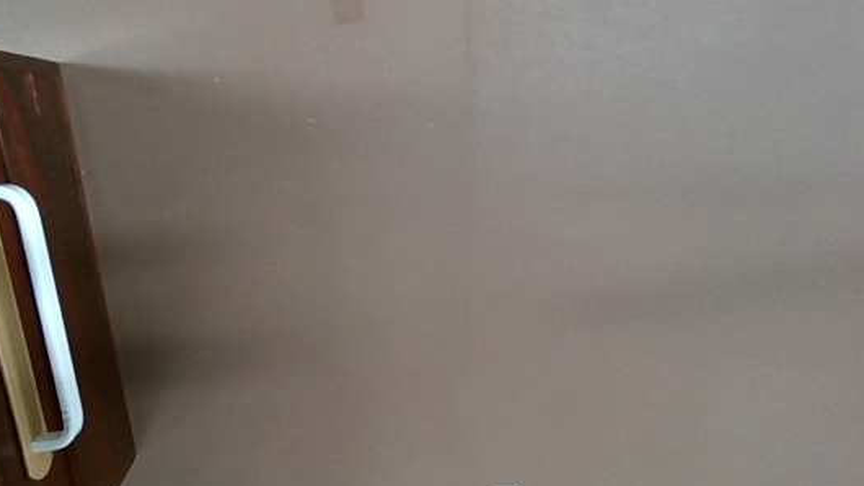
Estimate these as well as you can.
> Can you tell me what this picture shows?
It shows a mostly bare, greyish-brown surface with a dark reddish-brown wooden piece at the left edge, which has a pale bar handle and a tan strip beside it.
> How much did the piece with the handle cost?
The photo gives no way to tell what it cost.
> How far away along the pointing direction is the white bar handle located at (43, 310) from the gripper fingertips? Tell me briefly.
I'd say 0.222 metres.
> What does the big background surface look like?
It is a plain, smooth greyish-brown surface with soft shadows and a few tiny light specks.
